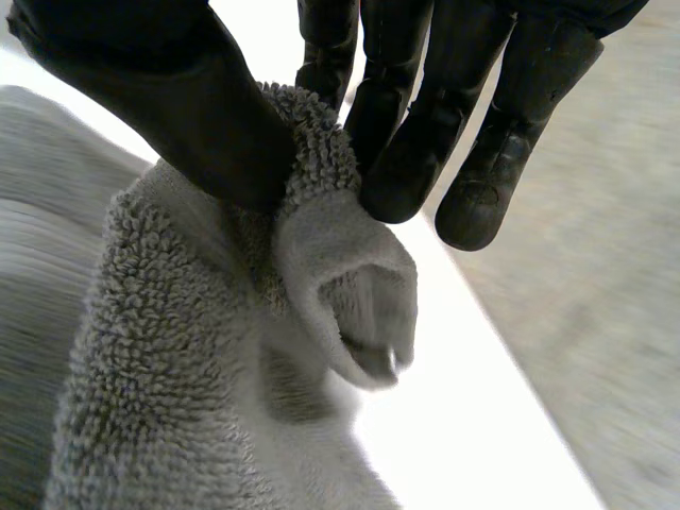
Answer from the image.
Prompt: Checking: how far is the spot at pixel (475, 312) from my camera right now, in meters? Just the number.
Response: 0.606

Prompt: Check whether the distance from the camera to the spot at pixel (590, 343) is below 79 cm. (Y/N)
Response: Y

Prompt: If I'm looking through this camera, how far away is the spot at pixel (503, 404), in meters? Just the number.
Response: 0.477

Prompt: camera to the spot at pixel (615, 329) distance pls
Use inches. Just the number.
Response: 20.6

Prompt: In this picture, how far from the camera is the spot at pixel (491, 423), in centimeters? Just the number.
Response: 43.0

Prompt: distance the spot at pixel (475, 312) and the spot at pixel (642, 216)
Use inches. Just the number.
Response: 9.6

